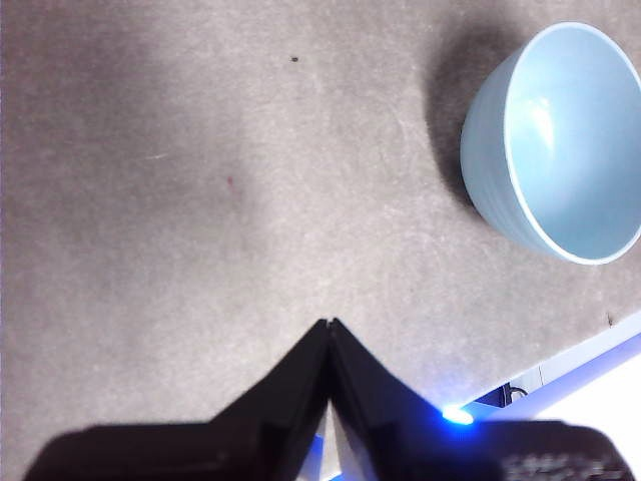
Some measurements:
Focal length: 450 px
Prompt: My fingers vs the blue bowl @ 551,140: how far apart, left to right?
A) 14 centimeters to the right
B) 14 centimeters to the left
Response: A) 14 centimeters to the right

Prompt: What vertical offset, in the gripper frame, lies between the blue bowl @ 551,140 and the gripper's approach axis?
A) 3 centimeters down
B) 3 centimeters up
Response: B) 3 centimeters up

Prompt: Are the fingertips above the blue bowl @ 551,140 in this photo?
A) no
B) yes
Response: A) no

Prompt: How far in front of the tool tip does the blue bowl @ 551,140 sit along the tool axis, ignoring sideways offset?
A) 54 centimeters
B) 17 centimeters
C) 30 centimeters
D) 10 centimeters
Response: B) 17 centimeters

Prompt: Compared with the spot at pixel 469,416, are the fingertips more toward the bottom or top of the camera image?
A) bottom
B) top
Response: B) top

